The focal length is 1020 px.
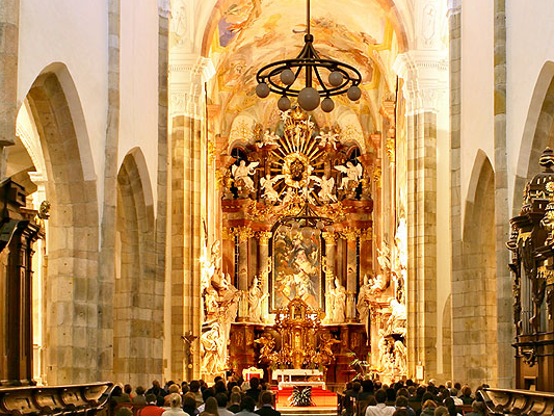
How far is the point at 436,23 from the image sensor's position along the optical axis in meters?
24.2

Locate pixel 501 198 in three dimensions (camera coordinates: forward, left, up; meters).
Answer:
(15.04, -3.32, 0.15)

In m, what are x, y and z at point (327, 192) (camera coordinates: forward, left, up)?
(37.31, -1.86, 0.55)

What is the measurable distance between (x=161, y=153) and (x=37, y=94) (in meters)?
6.19

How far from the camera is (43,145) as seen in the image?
14.9 meters

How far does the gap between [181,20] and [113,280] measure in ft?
35.5

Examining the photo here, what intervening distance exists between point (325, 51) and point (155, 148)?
597 inches

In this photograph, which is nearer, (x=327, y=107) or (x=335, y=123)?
(x=327, y=107)

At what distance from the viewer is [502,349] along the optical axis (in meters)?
14.8

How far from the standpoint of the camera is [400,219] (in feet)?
88.7

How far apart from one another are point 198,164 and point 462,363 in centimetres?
890

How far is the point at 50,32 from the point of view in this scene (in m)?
12.8

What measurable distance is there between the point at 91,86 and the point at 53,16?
6.71 ft

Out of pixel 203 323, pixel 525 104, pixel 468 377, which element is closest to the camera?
pixel 525 104

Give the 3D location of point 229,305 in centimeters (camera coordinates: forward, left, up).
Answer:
(3220, 150, -306)

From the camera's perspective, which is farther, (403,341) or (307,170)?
(307,170)

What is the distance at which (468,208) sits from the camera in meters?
18.1

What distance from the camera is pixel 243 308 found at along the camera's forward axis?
35.9 meters

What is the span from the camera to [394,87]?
30292mm

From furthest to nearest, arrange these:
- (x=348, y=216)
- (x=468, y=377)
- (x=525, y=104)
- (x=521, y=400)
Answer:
(x=348, y=216) > (x=468, y=377) > (x=525, y=104) > (x=521, y=400)

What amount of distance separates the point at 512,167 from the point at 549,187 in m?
4.13

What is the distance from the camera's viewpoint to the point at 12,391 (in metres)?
8.14
